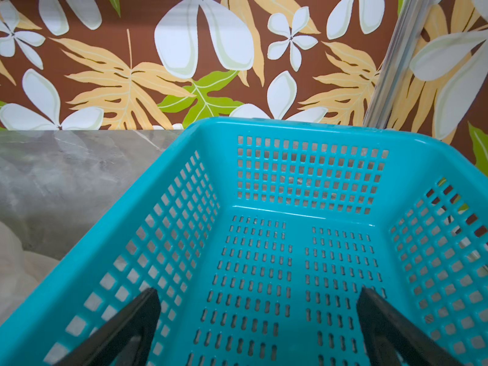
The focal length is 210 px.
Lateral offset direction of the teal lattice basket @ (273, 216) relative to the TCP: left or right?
To center on the teal lattice basket @ (273, 216), the arm must translate right.

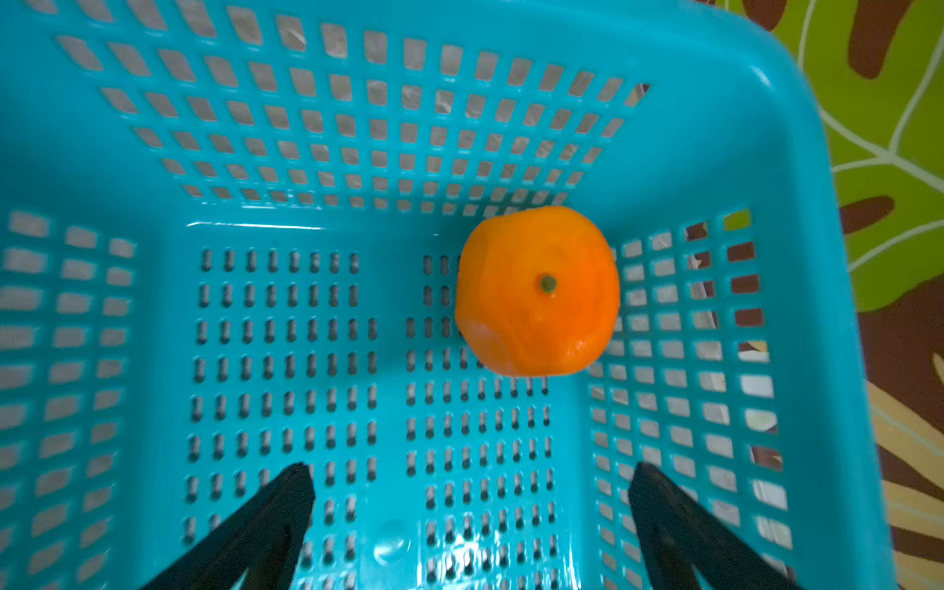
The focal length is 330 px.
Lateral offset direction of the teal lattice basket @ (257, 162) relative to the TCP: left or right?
To center on the teal lattice basket @ (257, 162), the arm must translate left.

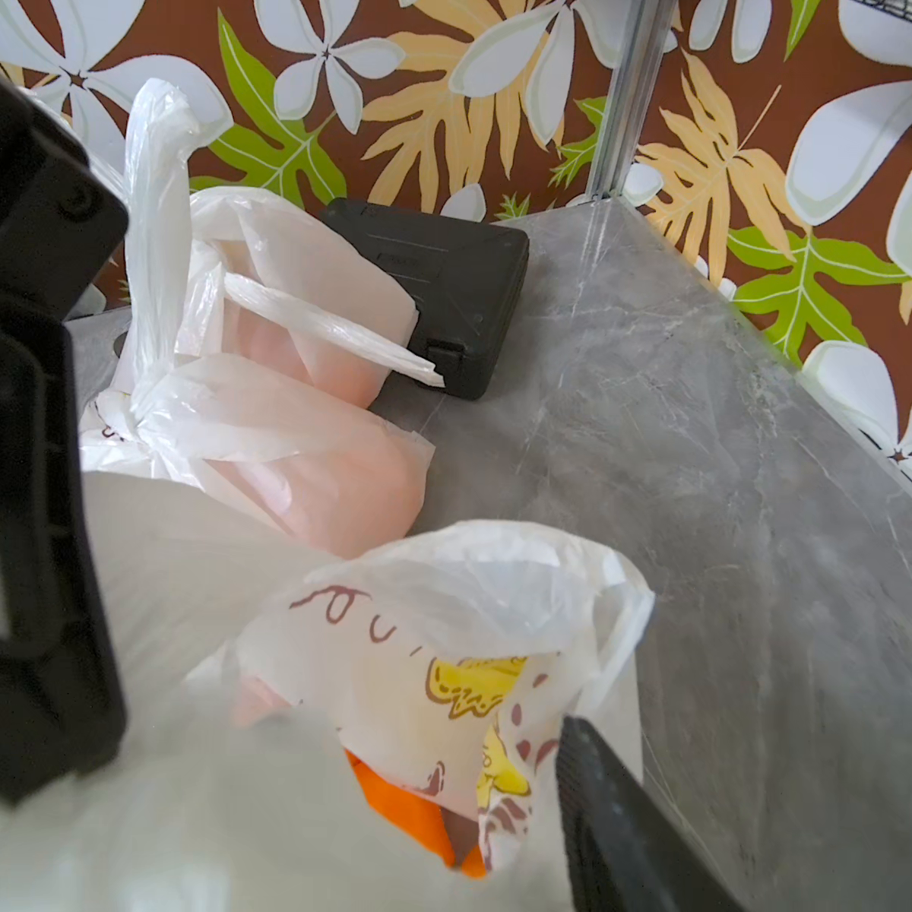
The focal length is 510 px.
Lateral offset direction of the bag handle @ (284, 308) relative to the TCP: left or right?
To center on the bag handle @ (284, 308), the arm must translate left.

